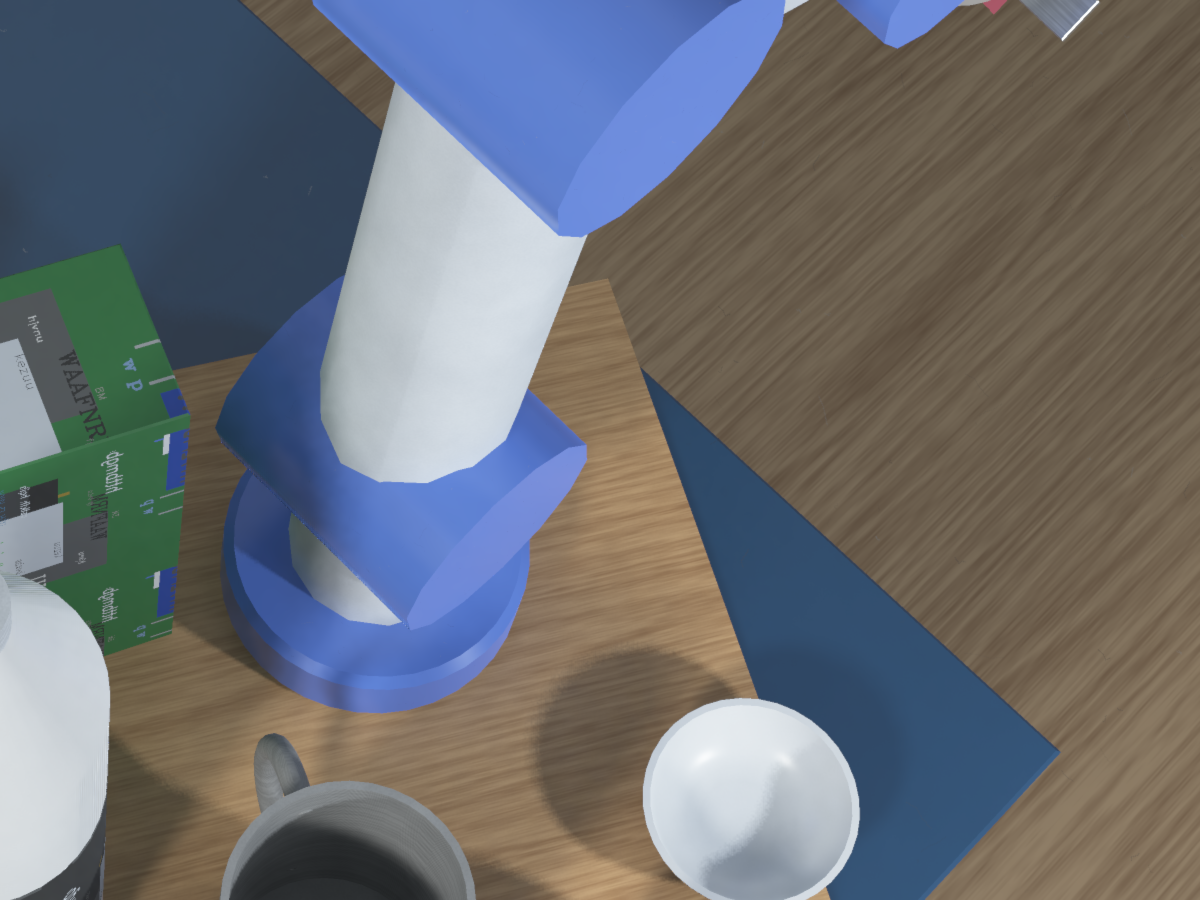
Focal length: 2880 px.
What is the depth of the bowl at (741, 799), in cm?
116.5
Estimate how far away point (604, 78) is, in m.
0.778
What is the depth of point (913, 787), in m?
1.185
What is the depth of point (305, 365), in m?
1.031
